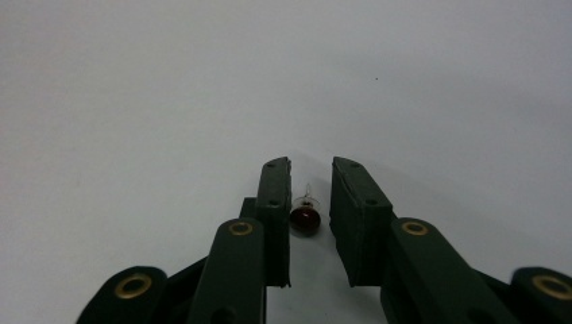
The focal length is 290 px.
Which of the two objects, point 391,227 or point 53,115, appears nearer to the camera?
point 391,227

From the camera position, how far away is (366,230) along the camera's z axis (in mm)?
70

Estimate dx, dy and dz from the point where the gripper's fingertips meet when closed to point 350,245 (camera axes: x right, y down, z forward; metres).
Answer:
(0.008, 0.015, -0.036)

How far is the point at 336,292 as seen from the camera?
0.331ft

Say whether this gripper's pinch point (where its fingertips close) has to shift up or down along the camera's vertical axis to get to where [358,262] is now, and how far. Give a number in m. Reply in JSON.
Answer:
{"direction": "down", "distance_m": 0.018}

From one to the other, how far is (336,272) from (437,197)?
0.049m

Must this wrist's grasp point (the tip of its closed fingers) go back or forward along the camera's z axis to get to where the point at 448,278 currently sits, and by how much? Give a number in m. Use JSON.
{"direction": "back", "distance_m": 0.060}

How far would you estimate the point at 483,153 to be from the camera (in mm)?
120

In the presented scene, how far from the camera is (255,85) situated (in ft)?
0.469

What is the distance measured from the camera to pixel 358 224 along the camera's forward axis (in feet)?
0.233

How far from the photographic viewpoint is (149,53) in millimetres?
158

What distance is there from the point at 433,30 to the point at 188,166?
140mm

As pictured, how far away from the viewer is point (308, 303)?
10.0 centimetres

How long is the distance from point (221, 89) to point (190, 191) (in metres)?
0.053

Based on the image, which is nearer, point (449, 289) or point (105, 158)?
point (449, 289)

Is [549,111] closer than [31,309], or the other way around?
[31,309]

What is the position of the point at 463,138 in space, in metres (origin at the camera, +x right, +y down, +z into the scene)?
(0.075, -0.010, 0.123)

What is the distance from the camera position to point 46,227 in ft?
0.390

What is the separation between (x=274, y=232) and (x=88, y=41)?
0.167 m

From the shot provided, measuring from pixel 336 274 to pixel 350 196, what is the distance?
41 mm

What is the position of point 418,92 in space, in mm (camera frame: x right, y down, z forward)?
(62, -32, 135)

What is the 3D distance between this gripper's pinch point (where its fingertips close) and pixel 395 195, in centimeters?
3.5

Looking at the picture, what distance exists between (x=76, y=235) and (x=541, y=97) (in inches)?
8.13

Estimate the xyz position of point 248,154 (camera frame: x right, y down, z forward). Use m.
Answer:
(-0.016, -0.003, 0.127)

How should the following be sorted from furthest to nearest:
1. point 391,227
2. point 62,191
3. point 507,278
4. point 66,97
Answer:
point 66,97, point 62,191, point 507,278, point 391,227

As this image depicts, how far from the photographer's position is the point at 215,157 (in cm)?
12.8

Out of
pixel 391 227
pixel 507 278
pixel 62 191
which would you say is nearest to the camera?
pixel 391 227
